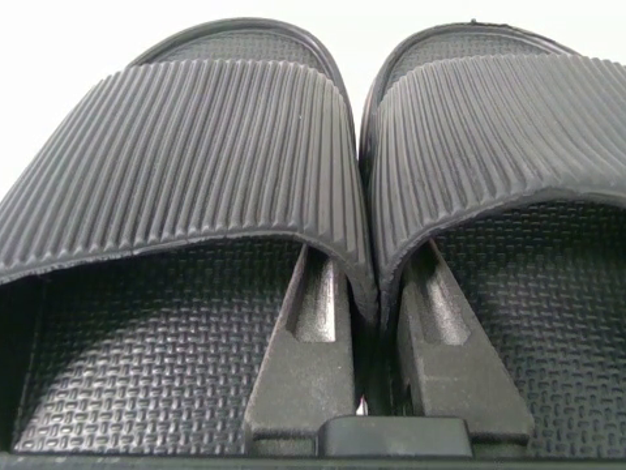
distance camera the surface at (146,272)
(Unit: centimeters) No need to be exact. about 11 cm
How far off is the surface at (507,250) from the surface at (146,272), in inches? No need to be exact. about 4 in
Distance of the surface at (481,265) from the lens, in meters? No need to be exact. about 0.11 m
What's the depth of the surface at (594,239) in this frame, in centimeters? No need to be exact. about 11 cm
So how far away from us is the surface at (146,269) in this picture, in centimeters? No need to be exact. about 11 cm
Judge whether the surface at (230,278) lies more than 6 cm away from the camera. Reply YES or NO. YES
